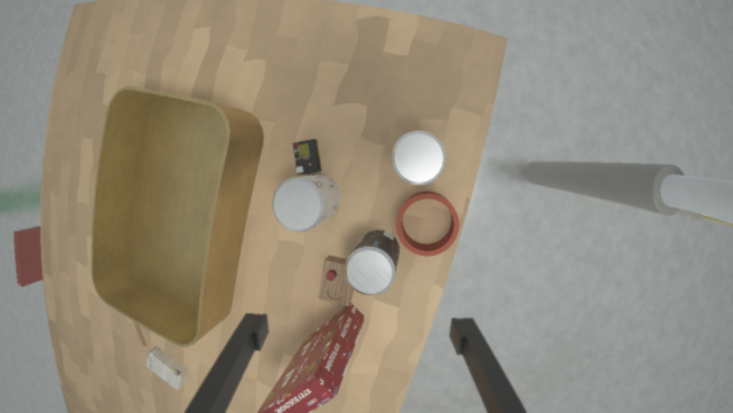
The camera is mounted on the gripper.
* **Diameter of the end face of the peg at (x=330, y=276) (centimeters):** 1.5cm
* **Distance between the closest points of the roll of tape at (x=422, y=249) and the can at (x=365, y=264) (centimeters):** 1.1cm
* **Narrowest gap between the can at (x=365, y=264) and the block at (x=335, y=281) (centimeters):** 0.7cm
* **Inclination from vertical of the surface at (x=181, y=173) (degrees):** 90°
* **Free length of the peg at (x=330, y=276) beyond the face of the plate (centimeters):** 1.3cm
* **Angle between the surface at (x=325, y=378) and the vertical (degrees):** 1°
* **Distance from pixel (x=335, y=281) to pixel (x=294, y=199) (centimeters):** 16.3cm
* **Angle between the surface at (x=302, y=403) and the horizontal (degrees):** 0°
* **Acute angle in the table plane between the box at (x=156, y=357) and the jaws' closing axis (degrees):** 27°
